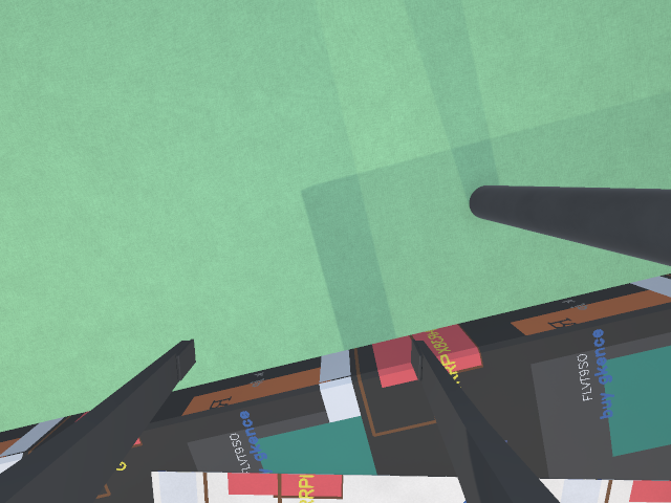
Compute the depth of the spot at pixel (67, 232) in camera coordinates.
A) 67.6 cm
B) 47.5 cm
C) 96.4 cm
C
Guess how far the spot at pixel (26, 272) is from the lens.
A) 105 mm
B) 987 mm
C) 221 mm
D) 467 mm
B
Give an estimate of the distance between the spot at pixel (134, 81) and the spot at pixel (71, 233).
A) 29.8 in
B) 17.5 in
B
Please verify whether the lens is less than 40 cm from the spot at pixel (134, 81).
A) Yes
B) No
B
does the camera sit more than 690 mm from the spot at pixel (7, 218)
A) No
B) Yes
B
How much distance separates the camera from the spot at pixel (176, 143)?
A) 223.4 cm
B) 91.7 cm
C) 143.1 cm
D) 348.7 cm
B
